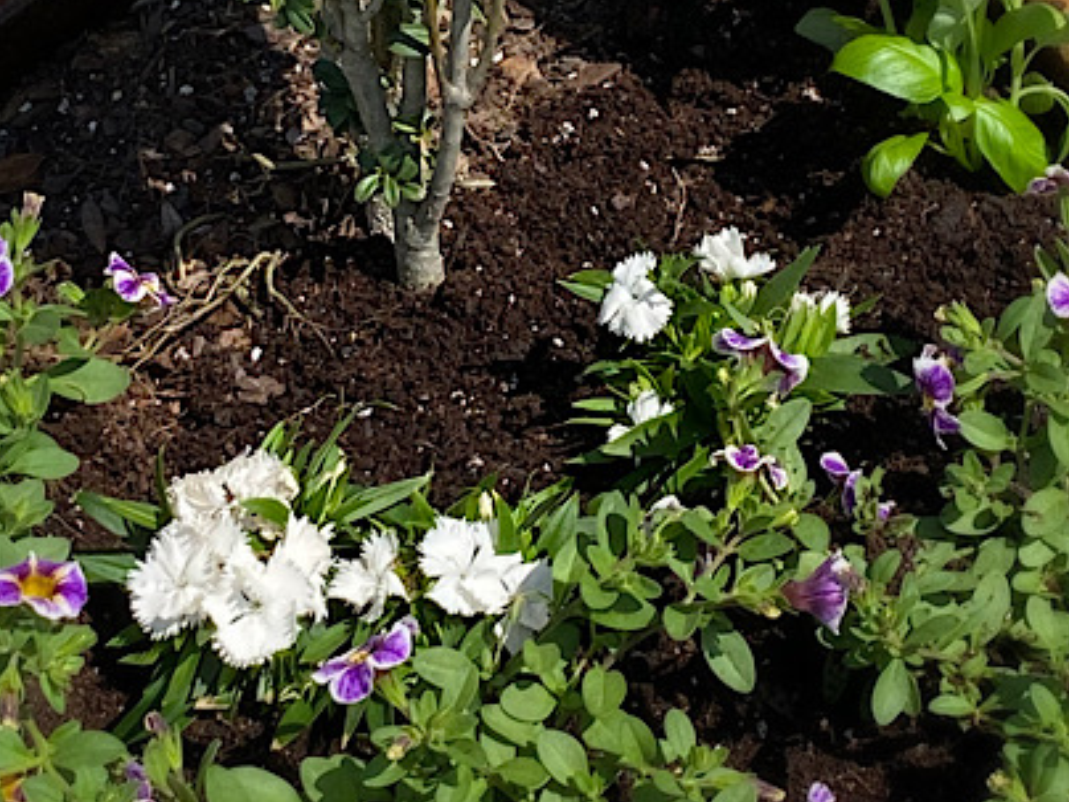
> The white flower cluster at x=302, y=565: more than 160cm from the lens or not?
Nope.
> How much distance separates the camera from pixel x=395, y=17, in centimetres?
~112.0cm.
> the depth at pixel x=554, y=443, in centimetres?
~115.7cm.
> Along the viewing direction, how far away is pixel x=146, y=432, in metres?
~1.170m.
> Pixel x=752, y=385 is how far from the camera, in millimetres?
~1072mm.
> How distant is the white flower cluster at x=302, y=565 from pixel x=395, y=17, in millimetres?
~190mm.
